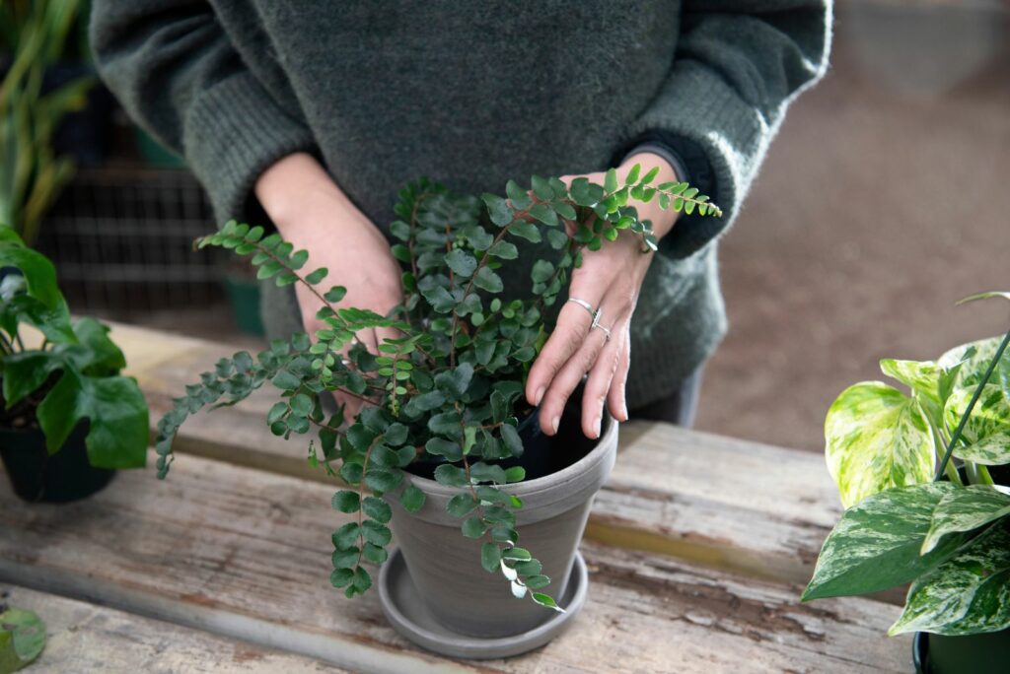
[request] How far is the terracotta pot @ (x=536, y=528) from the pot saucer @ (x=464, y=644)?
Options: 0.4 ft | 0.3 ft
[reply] 0.4 ft
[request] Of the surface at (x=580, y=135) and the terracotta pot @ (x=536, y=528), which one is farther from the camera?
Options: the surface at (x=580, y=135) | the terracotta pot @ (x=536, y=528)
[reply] the surface at (x=580, y=135)
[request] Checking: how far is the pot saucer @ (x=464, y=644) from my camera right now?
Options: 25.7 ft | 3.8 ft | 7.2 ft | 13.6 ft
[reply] 3.8 ft
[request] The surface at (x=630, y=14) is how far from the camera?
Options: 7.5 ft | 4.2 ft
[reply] 4.2 ft
